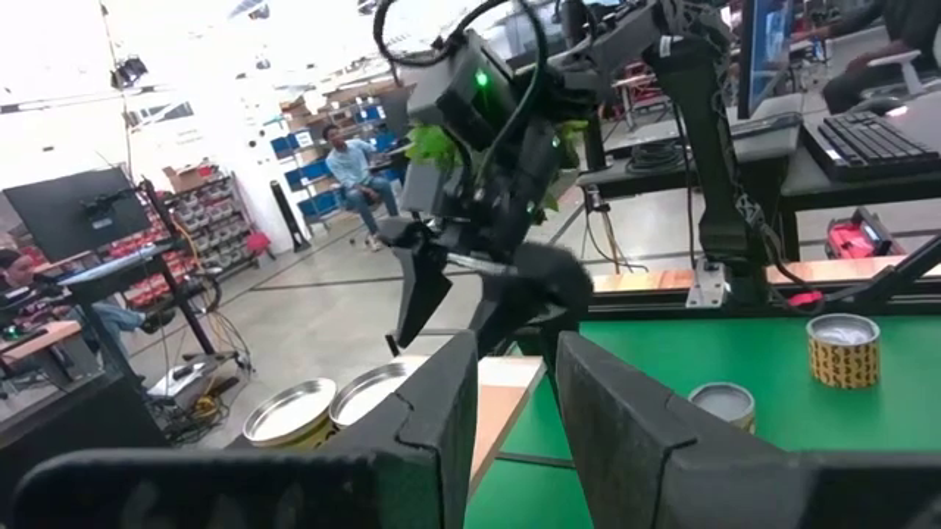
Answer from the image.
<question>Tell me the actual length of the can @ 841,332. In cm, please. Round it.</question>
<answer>9 centimetres.</answer>
